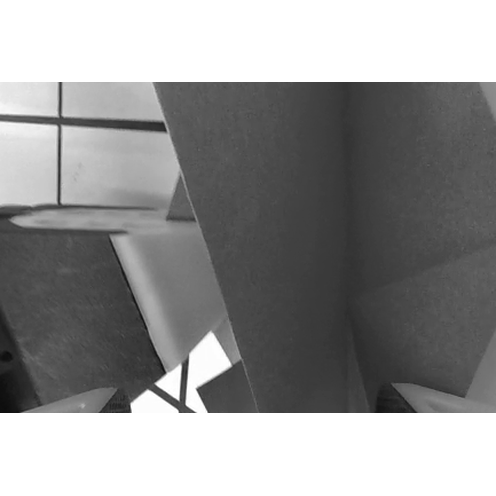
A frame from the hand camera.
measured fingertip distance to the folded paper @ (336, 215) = 1.8 inches
